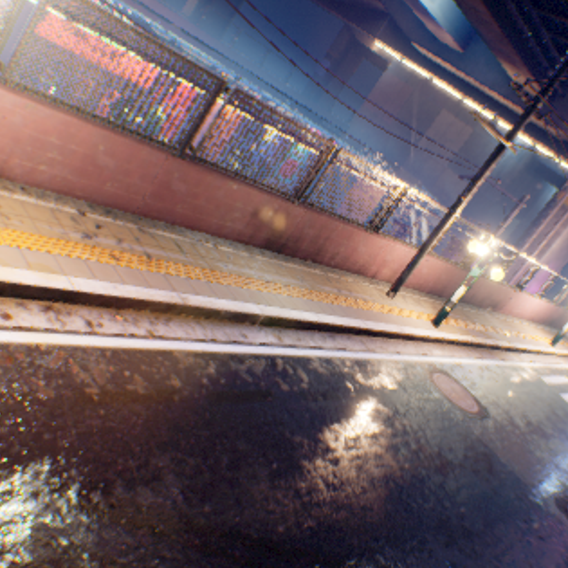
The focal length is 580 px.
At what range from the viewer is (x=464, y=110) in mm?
37871

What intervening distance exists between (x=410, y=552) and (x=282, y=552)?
166 centimetres

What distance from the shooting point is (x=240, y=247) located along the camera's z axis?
9805 millimetres

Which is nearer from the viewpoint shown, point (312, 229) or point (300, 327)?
point (300, 327)

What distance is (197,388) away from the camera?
614cm

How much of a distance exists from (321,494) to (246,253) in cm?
492

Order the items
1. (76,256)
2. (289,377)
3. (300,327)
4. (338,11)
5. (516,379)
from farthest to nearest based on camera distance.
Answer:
(338,11) > (516,379) > (300,327) > (289,377) > (76,256)

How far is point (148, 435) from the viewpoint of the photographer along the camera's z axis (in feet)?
16.9

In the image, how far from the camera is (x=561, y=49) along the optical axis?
71.2 feet

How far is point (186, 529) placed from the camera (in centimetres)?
451

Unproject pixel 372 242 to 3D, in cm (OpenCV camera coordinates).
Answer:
(196, -88, 1221)

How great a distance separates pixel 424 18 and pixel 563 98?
7.44 m

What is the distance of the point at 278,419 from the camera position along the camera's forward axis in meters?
6.49

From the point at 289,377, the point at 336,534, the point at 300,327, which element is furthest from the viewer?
the point at 300,327

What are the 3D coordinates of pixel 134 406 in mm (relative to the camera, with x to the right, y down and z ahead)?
(-1282, 1092, 5376)

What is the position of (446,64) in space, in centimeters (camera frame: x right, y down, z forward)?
(817, -1091, 2775)

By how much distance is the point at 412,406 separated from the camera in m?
8.90

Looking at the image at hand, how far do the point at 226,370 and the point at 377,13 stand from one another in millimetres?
31390

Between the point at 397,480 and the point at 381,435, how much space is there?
0.82 metres

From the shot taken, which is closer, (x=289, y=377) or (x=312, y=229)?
(x=289, y=377)

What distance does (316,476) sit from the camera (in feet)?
19.5

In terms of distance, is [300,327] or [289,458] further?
[300,327]

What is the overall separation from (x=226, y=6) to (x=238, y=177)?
38477mm
